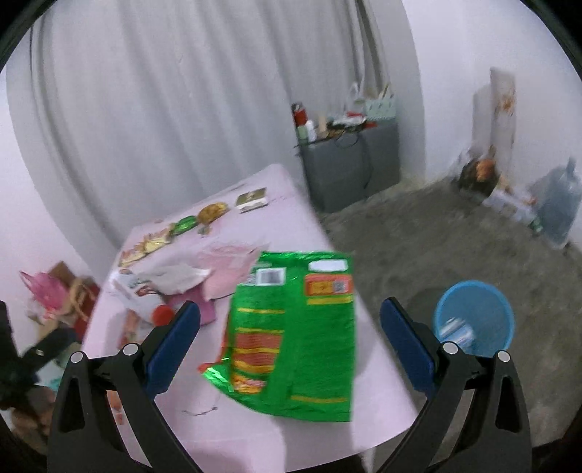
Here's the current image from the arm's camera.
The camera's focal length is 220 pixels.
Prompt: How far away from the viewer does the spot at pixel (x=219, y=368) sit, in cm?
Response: 20.4 centimetres

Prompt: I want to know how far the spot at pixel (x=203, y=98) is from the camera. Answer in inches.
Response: 33.8 inches

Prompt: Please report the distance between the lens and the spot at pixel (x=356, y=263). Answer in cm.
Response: 92.9 centimetres

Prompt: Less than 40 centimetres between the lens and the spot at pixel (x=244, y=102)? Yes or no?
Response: no

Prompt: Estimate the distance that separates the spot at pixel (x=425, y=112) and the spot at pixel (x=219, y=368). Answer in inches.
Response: 53.8 inches

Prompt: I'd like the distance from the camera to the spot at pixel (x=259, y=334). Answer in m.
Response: 0.260 metres

